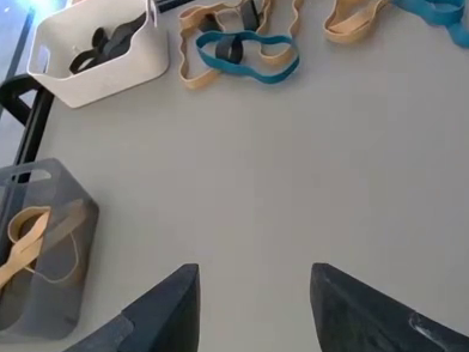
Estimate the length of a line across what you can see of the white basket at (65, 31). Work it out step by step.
Actual span ~ 20.3 cm
Edge pixels: (29, 73), (157, 24)
Span in the image = sqrt((157 - 29)**2 + (73 - 24)**2) = 137 px
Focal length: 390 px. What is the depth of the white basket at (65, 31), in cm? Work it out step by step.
Distance from the camera = focal length * actual span / span in the image = 390 * 20.3 / 137 = 57.8 cm
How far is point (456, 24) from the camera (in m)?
0.427
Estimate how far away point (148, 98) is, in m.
0.556
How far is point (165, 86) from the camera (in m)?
0.555
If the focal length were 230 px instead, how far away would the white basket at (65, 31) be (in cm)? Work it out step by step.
Distance from the camera = focal length * actual span / span in the image = 230 * 20.3 / 137 = 34.1 cm
